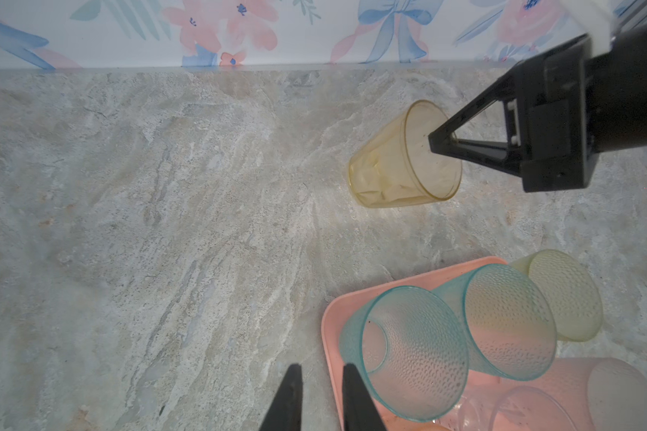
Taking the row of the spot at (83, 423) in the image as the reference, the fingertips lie above it.
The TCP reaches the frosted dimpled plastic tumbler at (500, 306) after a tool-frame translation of 13.8 cm to the right, 4.9 cm down and 8.8 cm forward.
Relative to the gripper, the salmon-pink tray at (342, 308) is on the right.
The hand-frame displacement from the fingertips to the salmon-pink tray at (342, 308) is 2.1 cm to the right, 10.9 cm down and 15.3 cm forward.
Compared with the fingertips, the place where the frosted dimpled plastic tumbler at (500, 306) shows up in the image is higher.
